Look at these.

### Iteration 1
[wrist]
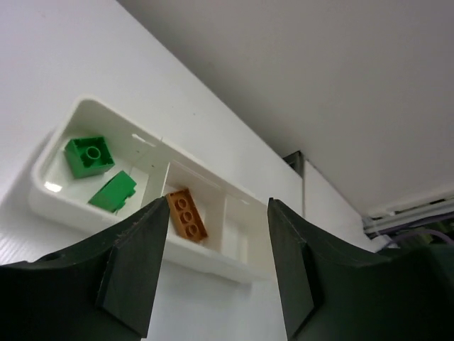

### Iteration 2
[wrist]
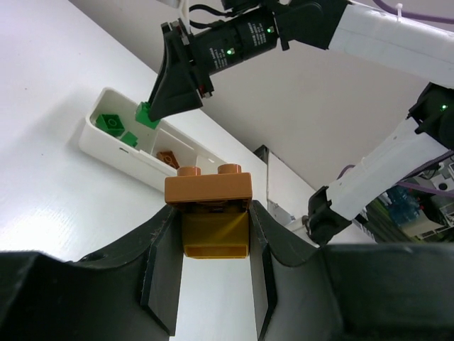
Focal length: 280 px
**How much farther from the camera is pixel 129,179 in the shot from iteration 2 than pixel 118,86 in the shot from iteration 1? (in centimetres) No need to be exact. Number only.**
9

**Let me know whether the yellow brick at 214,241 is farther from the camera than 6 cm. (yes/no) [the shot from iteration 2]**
yes

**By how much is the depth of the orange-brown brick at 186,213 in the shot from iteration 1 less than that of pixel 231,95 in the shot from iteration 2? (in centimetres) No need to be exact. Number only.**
41

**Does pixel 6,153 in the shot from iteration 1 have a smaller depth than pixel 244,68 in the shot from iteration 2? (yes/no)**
yes

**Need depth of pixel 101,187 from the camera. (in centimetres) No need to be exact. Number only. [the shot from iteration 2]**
39

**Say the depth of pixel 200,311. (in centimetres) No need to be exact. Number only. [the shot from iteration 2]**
39

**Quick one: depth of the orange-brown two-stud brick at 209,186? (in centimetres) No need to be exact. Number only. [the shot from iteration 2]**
10

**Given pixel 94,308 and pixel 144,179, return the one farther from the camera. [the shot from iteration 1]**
pixel 144,179

